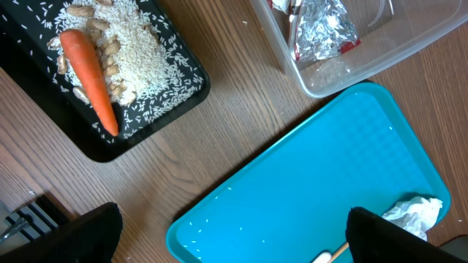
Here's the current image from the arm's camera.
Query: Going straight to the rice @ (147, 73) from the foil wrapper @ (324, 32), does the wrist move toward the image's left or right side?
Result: left
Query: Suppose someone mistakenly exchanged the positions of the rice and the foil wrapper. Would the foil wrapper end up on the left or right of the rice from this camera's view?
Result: left
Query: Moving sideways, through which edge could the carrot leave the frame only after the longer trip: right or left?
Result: right
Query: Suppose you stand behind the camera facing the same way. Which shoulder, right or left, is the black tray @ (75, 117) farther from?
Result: right
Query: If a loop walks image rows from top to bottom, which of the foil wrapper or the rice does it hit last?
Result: the rice
